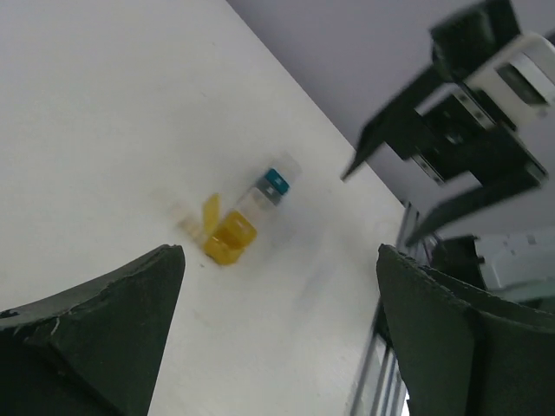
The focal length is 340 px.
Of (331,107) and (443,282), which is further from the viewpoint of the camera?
(331,107)

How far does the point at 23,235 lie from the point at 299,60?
64.8cm

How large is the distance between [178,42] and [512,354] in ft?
1.926

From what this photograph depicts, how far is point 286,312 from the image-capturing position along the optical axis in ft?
1.316

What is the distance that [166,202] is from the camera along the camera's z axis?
1.218 feet

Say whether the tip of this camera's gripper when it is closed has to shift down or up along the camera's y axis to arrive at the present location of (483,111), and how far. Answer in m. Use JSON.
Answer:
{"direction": "up", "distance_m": 0.103}

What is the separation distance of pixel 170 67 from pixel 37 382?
50.0 cm

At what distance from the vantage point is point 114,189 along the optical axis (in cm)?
33.9

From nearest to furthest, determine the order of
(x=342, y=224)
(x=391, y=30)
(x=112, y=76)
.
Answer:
1. (x=112, y=76)
2. (x=342, y=224)
3. (x=391, y=30)

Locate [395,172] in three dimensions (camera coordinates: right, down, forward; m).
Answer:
(0.271, -0.089, 0.786)

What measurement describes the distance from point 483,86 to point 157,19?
1.566ft

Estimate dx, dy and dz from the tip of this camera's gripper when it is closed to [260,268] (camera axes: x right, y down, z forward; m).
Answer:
(-0.021, 0.050, 0.260)

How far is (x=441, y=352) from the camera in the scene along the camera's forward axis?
87 mm

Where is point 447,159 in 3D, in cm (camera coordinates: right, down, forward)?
(16.6, -5.1, 33.2)

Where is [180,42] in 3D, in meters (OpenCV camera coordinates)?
(-0.154, -0.268, 0.535)

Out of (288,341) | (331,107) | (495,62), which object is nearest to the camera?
(495,62)

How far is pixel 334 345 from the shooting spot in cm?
42.3

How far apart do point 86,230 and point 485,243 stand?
0.493m

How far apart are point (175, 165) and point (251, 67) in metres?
0.329

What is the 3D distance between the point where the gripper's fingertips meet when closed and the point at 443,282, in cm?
7.0

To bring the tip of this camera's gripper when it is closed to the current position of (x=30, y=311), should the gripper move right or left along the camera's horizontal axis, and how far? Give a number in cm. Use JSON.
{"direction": "left", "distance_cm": 5.5}

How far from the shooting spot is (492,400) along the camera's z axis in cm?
6.8

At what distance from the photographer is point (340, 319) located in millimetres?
453

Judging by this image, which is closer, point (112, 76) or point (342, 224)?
point (112, 76)

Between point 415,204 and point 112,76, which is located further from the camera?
point 415,204

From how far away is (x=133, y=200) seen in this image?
1.138 feet

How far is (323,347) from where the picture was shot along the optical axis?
16.18 inches
